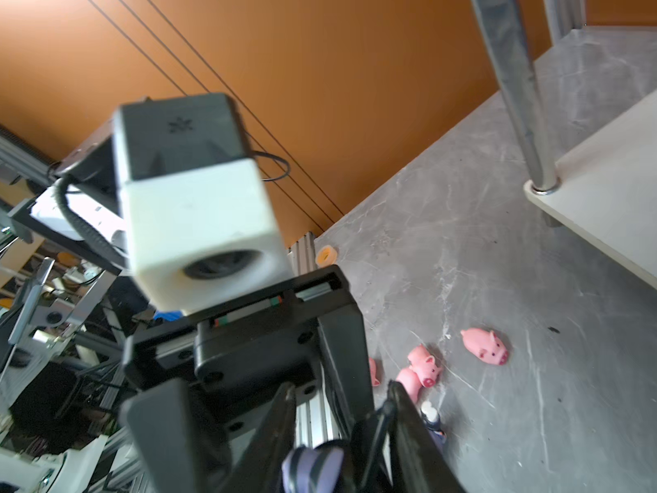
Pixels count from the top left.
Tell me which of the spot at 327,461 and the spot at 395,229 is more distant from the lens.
The spot at 395,229.
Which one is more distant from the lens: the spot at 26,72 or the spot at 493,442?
The spot at 26,72.
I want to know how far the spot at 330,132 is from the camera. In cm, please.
About 62.8 cm.
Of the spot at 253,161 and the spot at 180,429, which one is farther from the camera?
The spot at 180,429.
